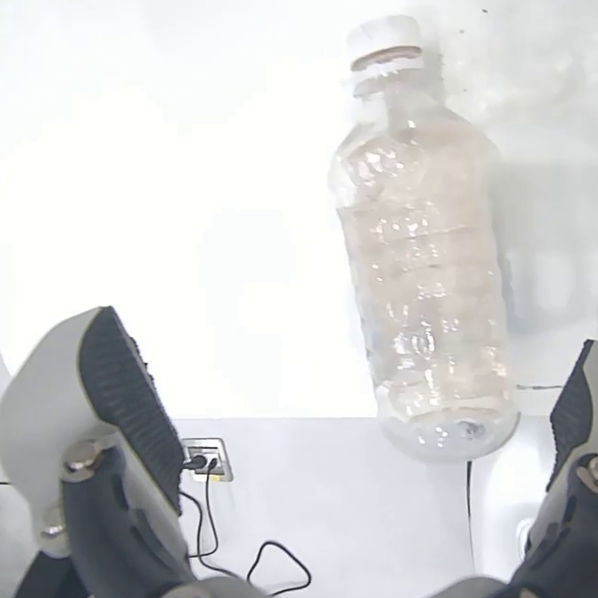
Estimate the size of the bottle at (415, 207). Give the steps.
Physical size ≈ 18.1 cm
Edge pixels: (397, 15), (439, 459)
Size in the image = √((439 − 397)² + (459 − 15)²) = 446 px
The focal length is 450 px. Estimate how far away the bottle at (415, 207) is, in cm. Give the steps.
Distance = focal length × physical size / size in the image = 450 × 18.1 / 446 = 18.3 cm
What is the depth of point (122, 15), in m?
0.223
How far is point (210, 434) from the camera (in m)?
1.058
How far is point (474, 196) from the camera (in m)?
0.182
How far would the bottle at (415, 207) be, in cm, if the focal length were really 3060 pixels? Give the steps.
Distance = focal length × physical size / size in the image = 3060 × 18.1 / 446 = 124.2 cm
